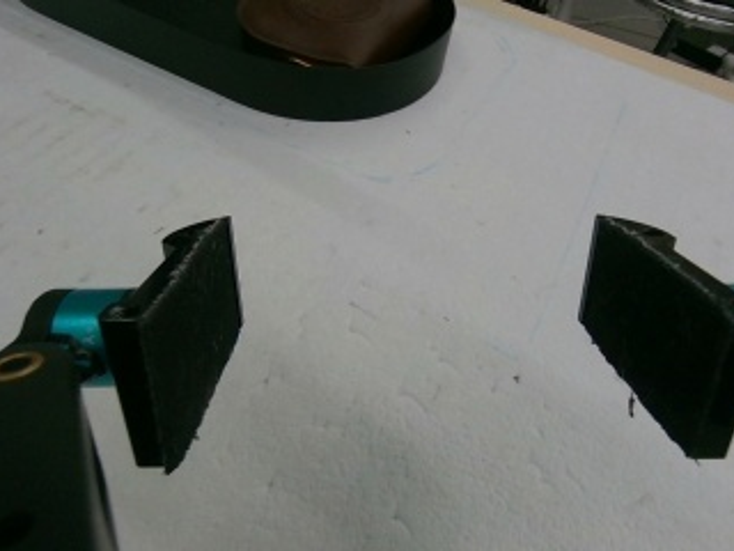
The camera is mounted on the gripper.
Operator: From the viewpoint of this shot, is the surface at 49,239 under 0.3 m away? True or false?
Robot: true
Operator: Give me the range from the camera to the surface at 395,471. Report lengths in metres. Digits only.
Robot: 0.152
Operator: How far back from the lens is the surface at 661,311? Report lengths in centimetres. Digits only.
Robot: 8.8
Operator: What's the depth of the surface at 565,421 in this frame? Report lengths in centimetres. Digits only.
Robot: 16.6
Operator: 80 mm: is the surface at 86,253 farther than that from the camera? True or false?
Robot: true
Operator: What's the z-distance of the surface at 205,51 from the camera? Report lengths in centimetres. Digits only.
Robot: 24.6
